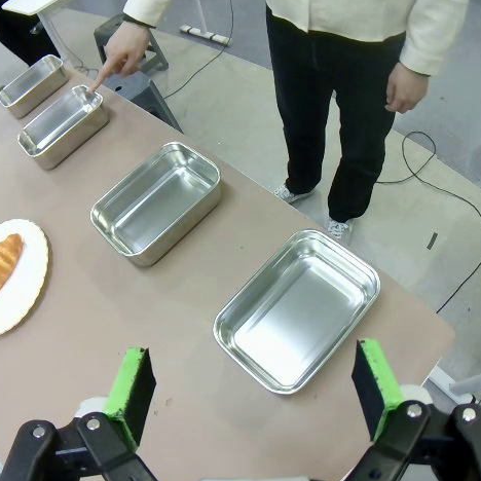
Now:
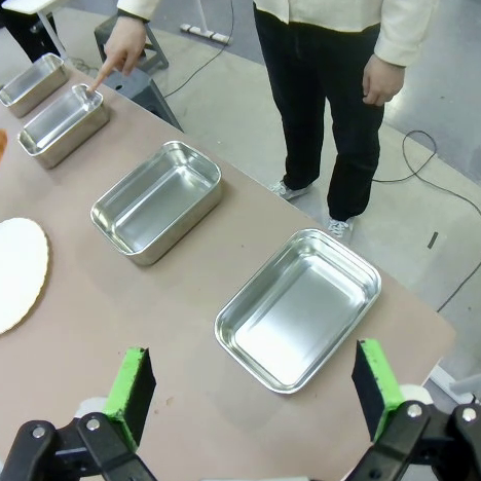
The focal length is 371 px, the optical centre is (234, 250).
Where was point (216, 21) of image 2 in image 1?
[216, 22]
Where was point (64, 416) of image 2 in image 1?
[64, 416]
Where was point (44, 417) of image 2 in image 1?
[45, 417]
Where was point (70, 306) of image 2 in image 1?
[70, 307]
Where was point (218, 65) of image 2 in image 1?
[218, 66]
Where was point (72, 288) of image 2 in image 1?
[72, 289]
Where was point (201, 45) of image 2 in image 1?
[201, 46]
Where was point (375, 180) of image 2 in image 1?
[375, 182]
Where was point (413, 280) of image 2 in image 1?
[413, 280]
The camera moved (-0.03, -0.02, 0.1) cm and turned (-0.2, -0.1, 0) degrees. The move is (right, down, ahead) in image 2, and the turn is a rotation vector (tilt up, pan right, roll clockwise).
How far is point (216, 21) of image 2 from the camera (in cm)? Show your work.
Same point in image 1: (216, 22)
Lens distortion: too large to triangulate
Depth ≈ 242.3 cm
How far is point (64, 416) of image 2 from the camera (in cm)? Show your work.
Same point in image 1: (64, 416)
Lens distortion: too large to triangulate
Depth ≈ 44.5 cm
